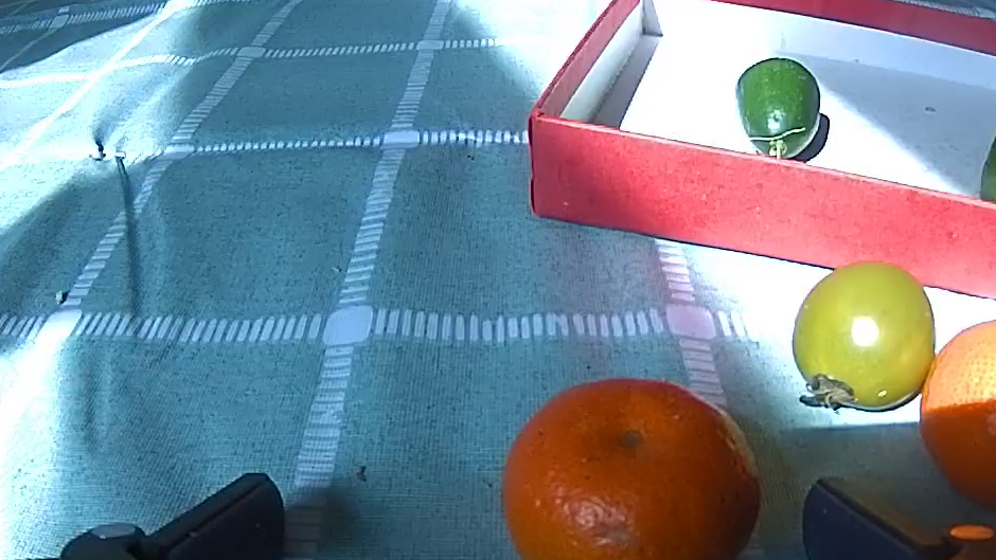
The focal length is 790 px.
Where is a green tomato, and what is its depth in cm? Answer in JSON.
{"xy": [863, 343], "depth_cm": 16.4}
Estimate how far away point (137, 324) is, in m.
0.202
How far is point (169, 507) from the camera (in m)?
0.154
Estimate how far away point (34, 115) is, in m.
0.322
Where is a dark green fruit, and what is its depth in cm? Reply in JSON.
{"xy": [775, 90], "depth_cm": 26.0}
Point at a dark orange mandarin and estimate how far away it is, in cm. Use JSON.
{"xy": [627, 486], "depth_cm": 12.6}
